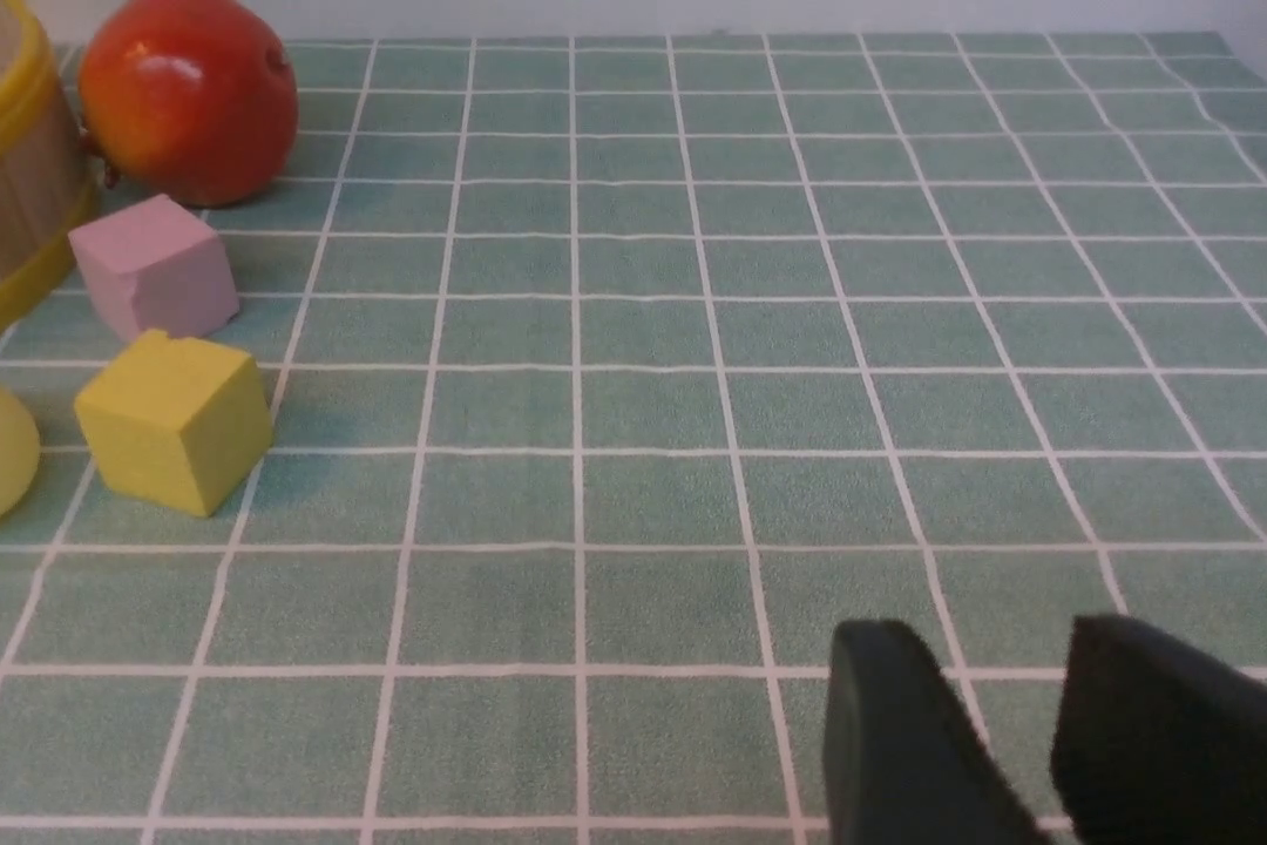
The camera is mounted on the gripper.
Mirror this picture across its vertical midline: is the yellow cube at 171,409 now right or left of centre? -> right
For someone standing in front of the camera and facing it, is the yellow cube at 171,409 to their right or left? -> right
